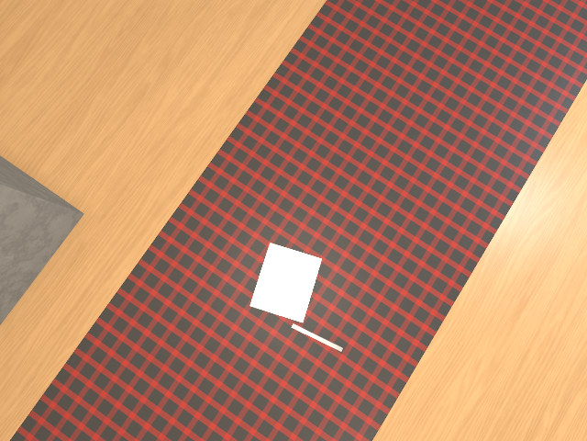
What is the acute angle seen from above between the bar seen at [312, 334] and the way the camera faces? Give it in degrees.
64
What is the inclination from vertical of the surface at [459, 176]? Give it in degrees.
90
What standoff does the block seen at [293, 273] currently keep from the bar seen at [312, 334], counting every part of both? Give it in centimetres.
1
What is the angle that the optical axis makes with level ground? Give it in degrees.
81
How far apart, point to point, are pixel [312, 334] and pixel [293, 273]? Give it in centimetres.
14
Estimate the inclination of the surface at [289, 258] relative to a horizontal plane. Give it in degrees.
0
